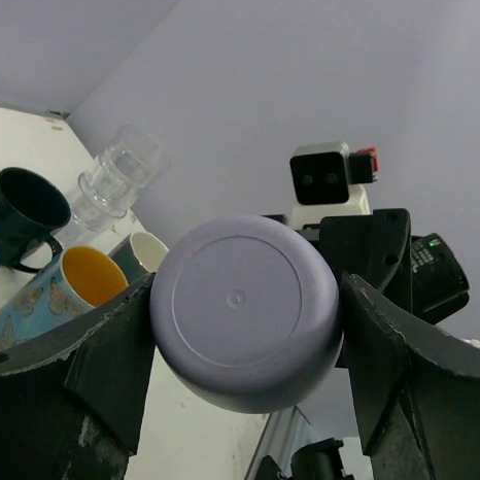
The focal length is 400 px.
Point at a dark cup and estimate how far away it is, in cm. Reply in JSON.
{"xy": [14, 228], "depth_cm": 42.9}
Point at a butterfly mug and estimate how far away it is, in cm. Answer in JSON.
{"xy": [81, 279], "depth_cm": 44.5}
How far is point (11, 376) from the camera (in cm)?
7.5
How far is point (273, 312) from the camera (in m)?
0.118
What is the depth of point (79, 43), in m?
0.699
